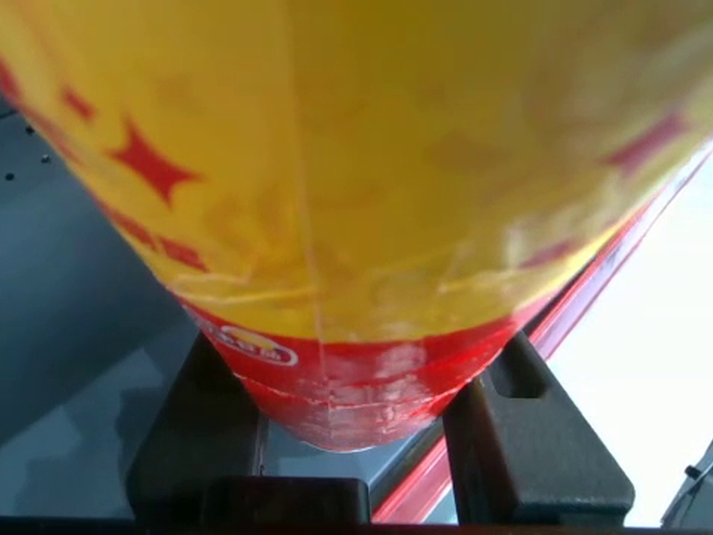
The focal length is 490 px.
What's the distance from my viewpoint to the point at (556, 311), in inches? 13.0 inches
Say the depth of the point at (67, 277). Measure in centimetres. 26.6 centimetres
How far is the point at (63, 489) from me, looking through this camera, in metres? 0.204 metres
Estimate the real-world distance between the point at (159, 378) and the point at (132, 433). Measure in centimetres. 3.0 centimetres
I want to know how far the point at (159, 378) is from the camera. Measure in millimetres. 242 millimetres
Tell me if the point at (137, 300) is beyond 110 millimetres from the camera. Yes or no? yes
